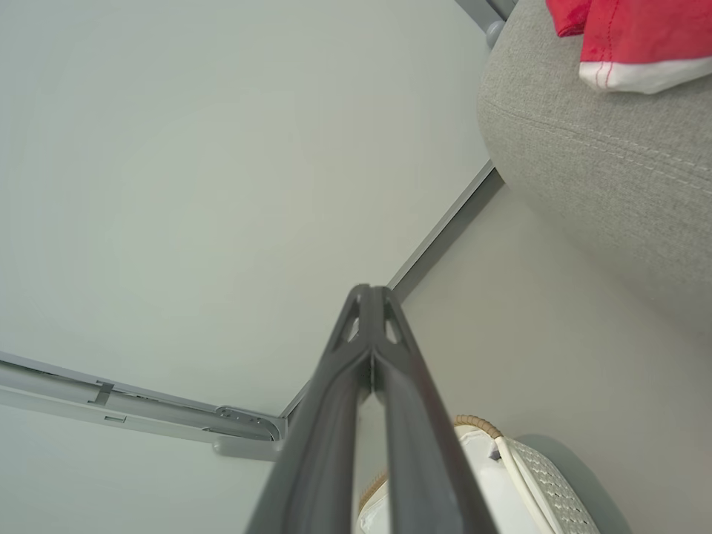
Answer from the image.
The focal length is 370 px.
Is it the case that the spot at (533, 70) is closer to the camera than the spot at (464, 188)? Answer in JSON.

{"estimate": true}

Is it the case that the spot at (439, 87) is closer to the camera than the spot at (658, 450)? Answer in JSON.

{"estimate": false}

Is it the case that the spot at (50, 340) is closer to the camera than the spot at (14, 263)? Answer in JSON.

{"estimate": false}

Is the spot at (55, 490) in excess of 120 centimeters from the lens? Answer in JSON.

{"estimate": false}

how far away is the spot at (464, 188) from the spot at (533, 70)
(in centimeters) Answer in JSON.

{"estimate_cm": 44.7}

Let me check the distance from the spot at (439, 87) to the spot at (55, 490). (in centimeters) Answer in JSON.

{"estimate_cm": 90.1}

